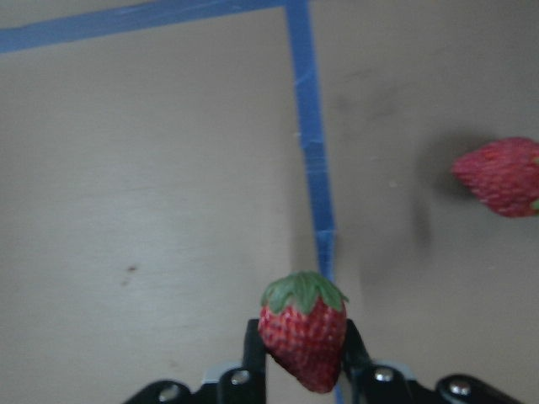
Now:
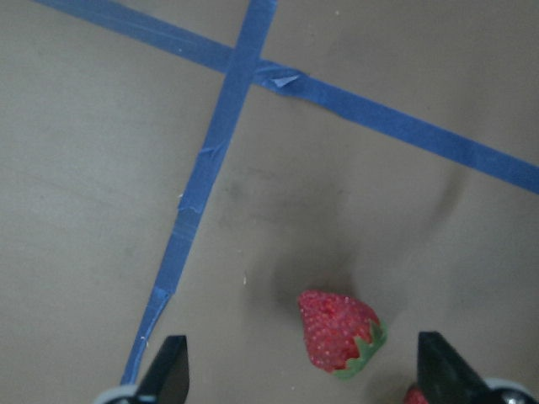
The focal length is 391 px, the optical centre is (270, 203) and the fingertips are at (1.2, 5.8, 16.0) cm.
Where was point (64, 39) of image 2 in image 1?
[141, 53]
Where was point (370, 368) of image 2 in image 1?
out of view
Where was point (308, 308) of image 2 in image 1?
[468, 169]
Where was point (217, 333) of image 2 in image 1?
[394, 247]
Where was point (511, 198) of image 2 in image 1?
out of view
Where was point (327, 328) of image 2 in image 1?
[503, 168]
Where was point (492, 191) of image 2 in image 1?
out of view
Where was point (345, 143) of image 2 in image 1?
[418, 6]
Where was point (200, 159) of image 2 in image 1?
[299, 92]
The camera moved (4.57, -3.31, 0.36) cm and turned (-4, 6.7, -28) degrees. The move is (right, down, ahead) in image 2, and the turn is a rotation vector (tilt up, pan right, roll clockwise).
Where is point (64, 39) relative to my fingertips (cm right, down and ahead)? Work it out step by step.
Match in image 1: (141, 53)
Lens distortion: small
Without the rotation = (141, 53) rotated by (4, -6.7, 28) degrees = (185, -42)
Disparity in x = 185 - 64 = 121 px
Pixels from centre = 185 - 270 = -85 px
Depth = (focal length * move right - pixels from centre * move ahead) / disparity = (391 * 4.57 - (-85) * 0.36) / 121 = (1786.87 - (-30.6)) / 121 = 1817.47 / 121 = 15.0 cm
Right of the camera = (x - centre x) * depth / focal length = (64 - 270) * 15.0 / 391 = -7.9 cm
Down from the camera = (y - centre y) * depth / focal length = (39 - 203) * 15.0 / 391 = -6.3 cm
From the fingertips = (right, down, depth) - fingertips = (-7.9, -6.3, 15.0) - (1.2, 5.8, 16.0) = (-9.1, -12.1, -1.0) cm
Between the fingers? no
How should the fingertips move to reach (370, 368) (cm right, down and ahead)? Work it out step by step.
Match in image 1: out of view, so can't triangulate
Estimated depth ≈ 18.1 cm
Right of the camera = (x - centre x) * depth / focal length = (370 - 270) * 18.1 / 391 = 4.6 cm
Down from the camera = (y - centre y) * depth / focal length = (368 - 203) * 18.1 / 391 = 7.6 cm
From the fingertips = (right, down, depth) - fingertips = (4.6, 7.6, 18.1) - (1.2, 5.8, 16.0) = (3.4, 1.8, 2.1) cm
Between the fingers? no
